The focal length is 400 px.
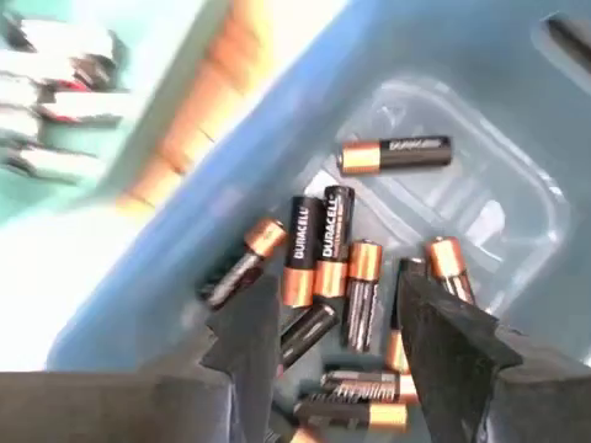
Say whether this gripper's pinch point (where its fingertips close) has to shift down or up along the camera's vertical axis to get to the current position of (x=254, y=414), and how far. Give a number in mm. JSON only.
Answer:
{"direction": "down", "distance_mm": 22}

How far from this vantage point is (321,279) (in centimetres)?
16.9

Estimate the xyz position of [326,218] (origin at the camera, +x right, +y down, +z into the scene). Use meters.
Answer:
(0.013, -0.001, 0.170)

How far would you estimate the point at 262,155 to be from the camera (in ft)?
0.461

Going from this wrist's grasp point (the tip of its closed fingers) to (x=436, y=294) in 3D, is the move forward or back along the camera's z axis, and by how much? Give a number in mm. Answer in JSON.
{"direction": "back", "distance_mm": 20}

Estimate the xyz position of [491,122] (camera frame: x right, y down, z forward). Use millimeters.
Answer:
(89, -45, 179)

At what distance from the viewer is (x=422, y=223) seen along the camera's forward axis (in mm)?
180

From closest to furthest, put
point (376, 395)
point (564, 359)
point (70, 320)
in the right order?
point (564, 359) < point (70, 320) < point (376, 395)

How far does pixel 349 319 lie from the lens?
0.172 m

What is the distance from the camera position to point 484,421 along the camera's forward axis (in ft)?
0.218

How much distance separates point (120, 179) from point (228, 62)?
0.242 feet

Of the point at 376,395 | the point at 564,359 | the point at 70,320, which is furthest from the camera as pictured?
the point at 376,395

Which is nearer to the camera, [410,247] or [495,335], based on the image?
[495,335]

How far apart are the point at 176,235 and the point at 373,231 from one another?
91mm

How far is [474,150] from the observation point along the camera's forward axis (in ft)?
0.592

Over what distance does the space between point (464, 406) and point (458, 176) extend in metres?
0.128

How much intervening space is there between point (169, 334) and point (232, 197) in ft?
0.235

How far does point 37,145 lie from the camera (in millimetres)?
186

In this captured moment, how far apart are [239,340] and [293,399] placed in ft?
0.408

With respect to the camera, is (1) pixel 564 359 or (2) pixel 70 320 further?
(2) pixel 70 320

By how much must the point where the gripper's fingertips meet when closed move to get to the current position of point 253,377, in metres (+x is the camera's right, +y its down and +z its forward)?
(-0.020, 0.012, -0.027)

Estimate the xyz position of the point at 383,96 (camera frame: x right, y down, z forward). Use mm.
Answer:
(40, -57, 182)

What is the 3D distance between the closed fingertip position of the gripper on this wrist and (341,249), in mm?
62

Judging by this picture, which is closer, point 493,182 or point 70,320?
point 70,320

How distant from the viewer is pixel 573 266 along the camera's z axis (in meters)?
0.170

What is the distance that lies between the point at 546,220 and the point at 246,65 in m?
0.155

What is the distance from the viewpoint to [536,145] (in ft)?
0.571
